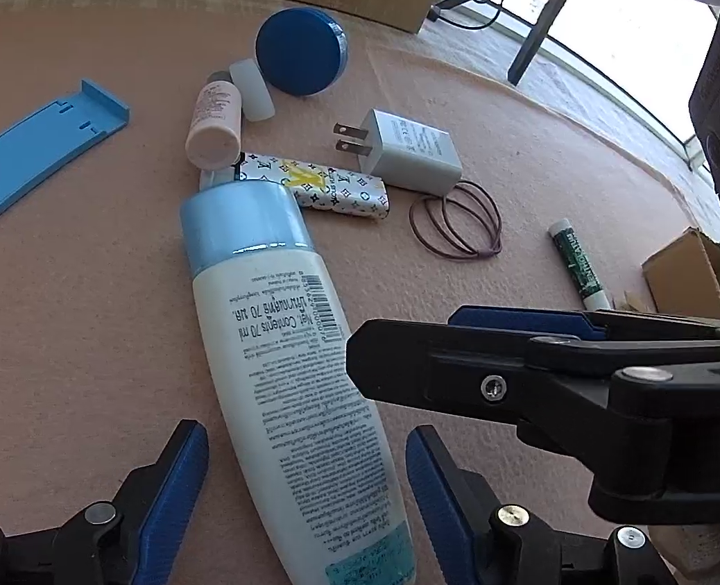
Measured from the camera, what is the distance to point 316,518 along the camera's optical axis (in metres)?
0.102

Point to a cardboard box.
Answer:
(693, 271)

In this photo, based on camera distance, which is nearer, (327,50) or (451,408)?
(451,408)

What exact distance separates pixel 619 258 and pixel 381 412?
10.54 inches

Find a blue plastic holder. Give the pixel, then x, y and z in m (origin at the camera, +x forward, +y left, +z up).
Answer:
(41, 157), at (0.130, 0.124, 0.057)

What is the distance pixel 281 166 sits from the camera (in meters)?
0.172

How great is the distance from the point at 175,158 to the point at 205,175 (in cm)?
2.2

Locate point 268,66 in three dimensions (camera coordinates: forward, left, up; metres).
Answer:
(0.205, 0.046, 0.124)

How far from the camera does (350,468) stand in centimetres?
11.1

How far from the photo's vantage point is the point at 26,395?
0.323ft

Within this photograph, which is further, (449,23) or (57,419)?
(449,23)

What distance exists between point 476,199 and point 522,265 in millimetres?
46

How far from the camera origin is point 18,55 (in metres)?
0.152

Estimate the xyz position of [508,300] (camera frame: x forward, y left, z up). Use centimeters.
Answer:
(21.1, -7.6, -0.4)

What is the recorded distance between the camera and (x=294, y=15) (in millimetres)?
181

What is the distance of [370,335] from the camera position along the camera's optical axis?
0.097m

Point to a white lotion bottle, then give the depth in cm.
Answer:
[291, 393], 11.1 cm

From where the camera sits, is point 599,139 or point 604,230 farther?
point 599,139

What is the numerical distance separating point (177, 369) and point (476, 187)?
0.638 ft

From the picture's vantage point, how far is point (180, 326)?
0.133 metres
